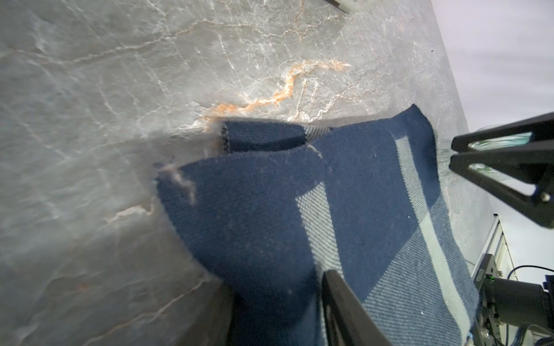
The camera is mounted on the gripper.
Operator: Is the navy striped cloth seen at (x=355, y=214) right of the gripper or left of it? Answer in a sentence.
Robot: The answer is right.
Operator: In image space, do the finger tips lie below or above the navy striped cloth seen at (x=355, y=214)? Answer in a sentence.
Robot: In the photo, the finger tips are below the navy striped cloth seen at (x=355, y=214).
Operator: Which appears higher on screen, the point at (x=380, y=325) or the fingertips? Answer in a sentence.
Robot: The fingertips are higher in the frame.
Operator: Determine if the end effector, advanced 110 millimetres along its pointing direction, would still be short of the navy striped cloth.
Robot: no
